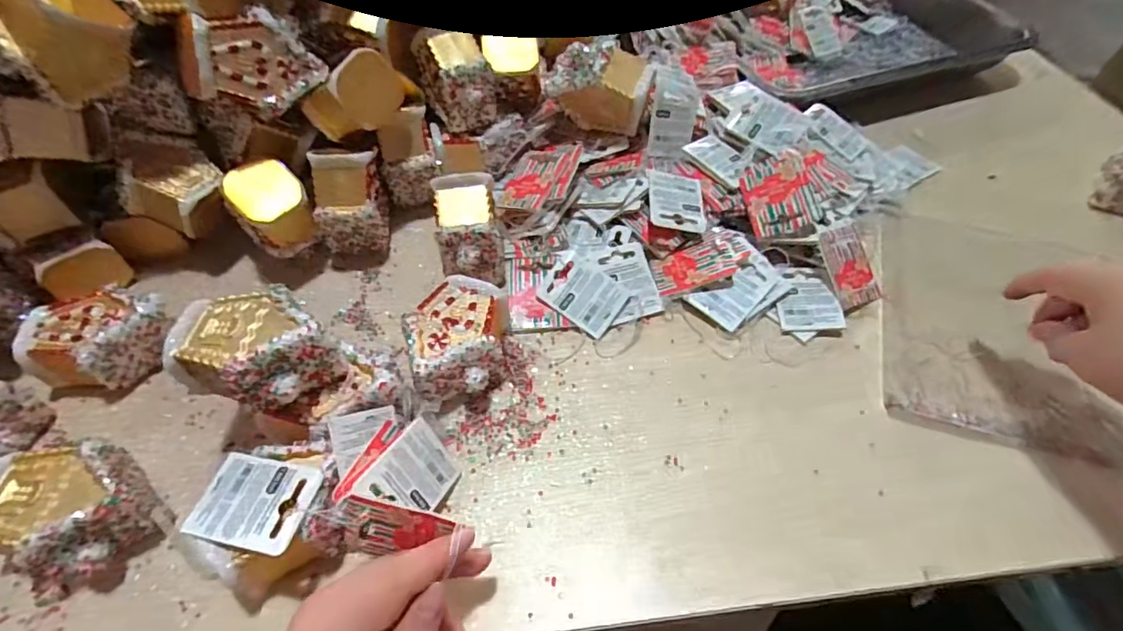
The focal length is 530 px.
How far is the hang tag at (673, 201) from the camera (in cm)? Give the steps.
Endpoints: (676, 175), (677, 230)
True span ≈ 4.4 cm
Span in pixels = √((677 − 676)² + (230 − 175)²) = 55 px
Depth = focal length × true span / span in pixels = 530 × 4.4 / 55 = 42.4 cm
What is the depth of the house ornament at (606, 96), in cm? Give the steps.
Endpoints: (578, 127), (651, 67)
True span ≈ 7.9 cm
Span in pixels = √((651 − 578)² + (127 − 67)²) = 94 px
Depth = focal length × true span / span in pixels = 530 × 7.9 / 94 = 44.5 cm
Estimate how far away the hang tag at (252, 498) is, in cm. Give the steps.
Endpoints: (180, 531), (322, 471)
True span ≈ 7.9 cm
Span in pixels = √((322 − 180)² + (531 − 471)²) = 154 px
Depth = focal length × true span / span in pixels = 530 × 7.9 / 154 = 27.2 cm
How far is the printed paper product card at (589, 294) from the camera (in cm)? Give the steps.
Endpoints: (549, 270), (616, 318)
True span ≈ 6.2 cm
Span in pixels = √((616 − 549)² + (318 − 270)²) = 82 px
Depth = focal length × true span / span in pixels = 530 × 6.2 / 82 = 40.1 cm
